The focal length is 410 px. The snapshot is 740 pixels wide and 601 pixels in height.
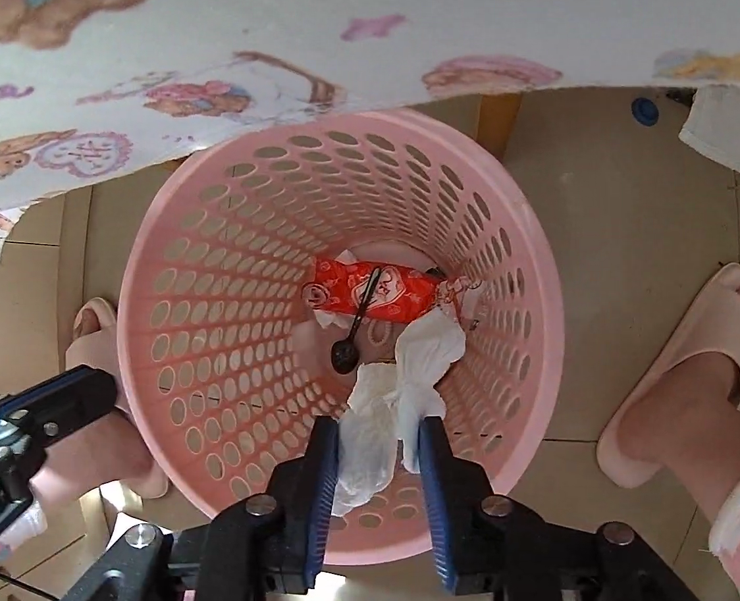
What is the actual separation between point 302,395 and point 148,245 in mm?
202

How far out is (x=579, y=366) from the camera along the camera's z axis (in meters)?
0.355

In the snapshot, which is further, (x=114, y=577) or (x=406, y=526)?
(x=406, y=526)

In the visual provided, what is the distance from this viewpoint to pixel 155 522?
46.4cm

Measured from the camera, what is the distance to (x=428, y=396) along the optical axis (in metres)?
0.131

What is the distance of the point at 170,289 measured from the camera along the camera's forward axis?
23.7cm

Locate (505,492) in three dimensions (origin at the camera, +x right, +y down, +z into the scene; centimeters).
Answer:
(6.3, 8.8, 16.4)

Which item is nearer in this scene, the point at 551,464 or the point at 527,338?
the point at 527,338

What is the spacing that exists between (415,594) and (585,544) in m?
0.443

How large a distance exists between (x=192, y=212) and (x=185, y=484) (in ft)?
0.530

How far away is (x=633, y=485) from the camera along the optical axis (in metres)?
0.325

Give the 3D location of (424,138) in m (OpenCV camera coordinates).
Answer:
(0.025, -0.076, 0.178)

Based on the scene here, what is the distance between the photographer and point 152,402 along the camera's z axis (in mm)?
217

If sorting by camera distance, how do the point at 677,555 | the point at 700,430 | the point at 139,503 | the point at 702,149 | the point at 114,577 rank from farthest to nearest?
the point at 139,503
the point at 677,555
the point at 700,430
the point at 702,149
the point at 114,577

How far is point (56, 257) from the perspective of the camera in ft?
1.404

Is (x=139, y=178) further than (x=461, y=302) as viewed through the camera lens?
Yes

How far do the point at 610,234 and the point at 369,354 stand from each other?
0.890 feet

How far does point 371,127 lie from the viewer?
0.191 m

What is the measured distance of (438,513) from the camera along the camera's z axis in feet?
0.271

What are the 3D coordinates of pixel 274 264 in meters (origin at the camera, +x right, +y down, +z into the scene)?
(-0.081, -0.031, 0.335)

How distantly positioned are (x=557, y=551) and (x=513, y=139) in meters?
0.380

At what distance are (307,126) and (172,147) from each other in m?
0.115

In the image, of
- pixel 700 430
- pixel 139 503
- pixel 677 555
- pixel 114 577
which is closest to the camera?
pixel 114 577
